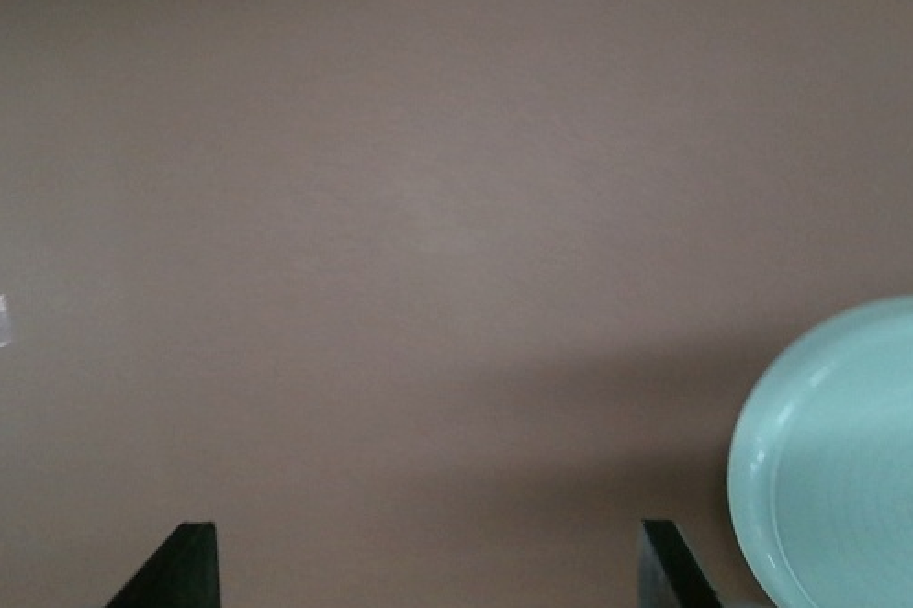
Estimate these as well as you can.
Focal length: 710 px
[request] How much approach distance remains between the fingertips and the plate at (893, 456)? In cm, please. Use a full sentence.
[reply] The forward offset of the plate at (893, 456) from the gripper's fingertips along the gripper's pointing direction is 14.7 centimetres.
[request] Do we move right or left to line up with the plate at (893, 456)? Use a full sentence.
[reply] With respect to the fingers, the plate at (893, 456) is located on the right.
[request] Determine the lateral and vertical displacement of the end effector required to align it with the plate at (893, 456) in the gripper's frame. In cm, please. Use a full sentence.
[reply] The sideways and vertical offset from the gripper's axis to the plate at (893, 456) is 19.7 centimetres right and 3.5 centimetres down.
